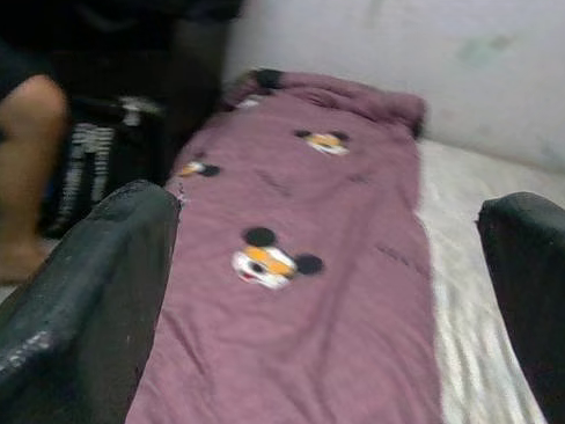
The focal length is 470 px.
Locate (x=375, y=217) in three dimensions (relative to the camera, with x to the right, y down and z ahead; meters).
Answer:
(0.170, 0.009, 0.856)

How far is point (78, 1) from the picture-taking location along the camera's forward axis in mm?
972

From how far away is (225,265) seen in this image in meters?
0.672

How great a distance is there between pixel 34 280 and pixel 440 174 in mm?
1173

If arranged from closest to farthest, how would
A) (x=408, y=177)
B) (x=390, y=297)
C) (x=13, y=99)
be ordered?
(x=390, y=297) → (x=13, y=99) → (x=408, y=177)

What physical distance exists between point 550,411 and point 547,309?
0.017 m

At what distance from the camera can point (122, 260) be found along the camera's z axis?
0.230 feet

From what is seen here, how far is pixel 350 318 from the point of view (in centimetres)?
61.9

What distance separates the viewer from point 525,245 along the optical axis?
84 mm

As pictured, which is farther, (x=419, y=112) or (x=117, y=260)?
(x=419, y=112)

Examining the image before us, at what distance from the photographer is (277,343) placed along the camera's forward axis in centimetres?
56.1

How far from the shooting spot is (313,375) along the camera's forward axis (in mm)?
526

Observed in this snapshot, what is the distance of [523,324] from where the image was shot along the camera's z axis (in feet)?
0.282

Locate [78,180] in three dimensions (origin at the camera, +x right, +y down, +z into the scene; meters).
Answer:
(-0.505, -0.079, 1.180)

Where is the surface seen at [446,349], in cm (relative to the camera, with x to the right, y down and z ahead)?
(22.4, 18.7, 64.8)

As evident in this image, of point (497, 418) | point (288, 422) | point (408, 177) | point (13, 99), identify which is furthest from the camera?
point (408, 177)

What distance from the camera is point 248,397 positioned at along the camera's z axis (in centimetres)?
49.8

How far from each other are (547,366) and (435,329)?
2.090ft

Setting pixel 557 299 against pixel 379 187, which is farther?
pixel 379 187

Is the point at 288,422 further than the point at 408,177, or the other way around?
the point at 408,177

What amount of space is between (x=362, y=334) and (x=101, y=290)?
564 mm

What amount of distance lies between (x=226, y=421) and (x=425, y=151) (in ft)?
3.204

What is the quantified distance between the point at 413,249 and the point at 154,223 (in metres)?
0.758
